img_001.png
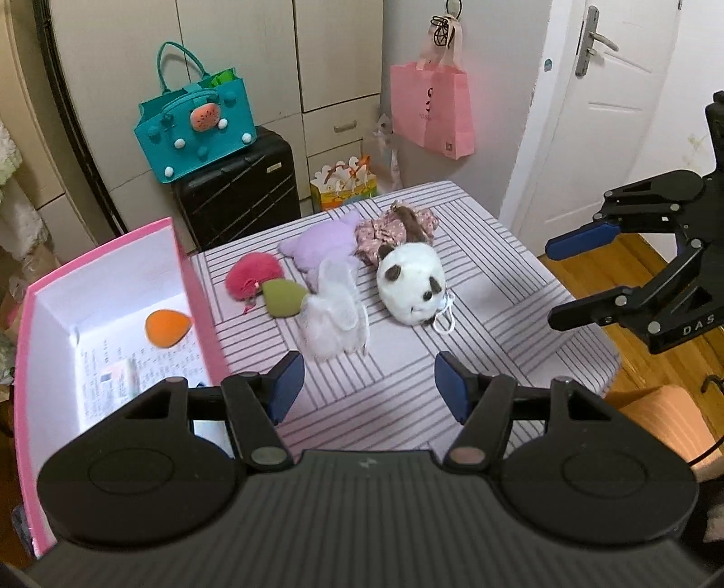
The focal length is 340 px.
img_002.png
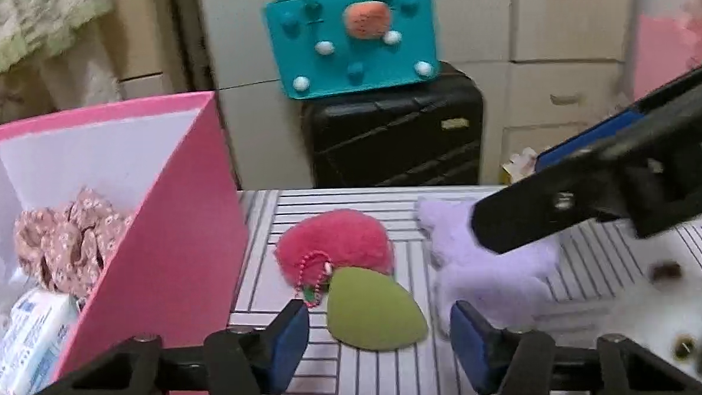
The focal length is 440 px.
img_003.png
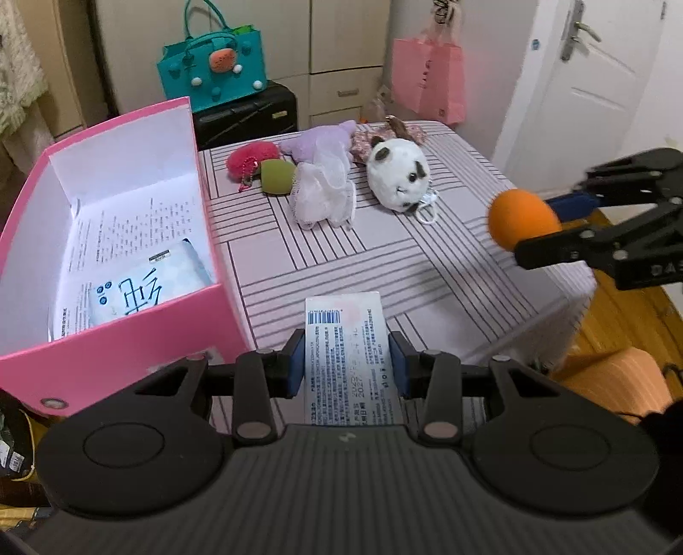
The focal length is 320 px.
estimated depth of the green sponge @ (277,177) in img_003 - 33.5 cm
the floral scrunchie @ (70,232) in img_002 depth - 22.6 cm
